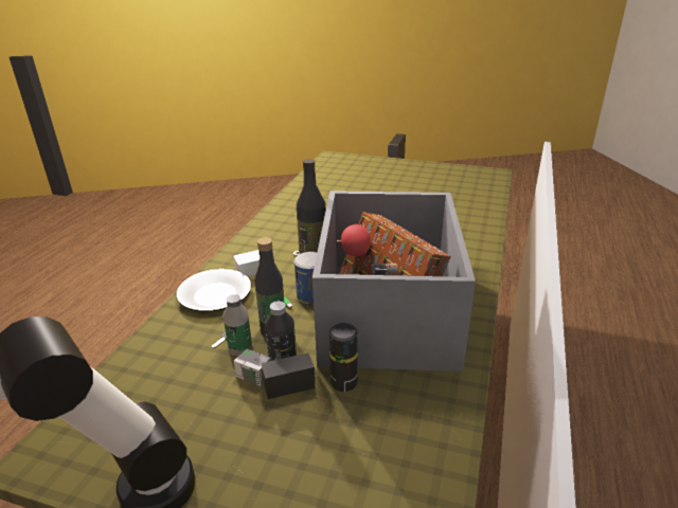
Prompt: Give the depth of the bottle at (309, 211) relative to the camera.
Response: approx. 130.3 centimetres

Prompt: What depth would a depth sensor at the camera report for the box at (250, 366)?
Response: approx. 102.7 centimetres

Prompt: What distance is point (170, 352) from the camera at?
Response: approx. 113.3 centimetres

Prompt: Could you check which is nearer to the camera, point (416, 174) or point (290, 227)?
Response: point (290, 227)

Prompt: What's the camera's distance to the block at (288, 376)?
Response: approx. 99.7 centimetres

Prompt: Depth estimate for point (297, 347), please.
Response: approx. 113.9 centimetres

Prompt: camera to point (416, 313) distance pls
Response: approx. 100.0 centimetres

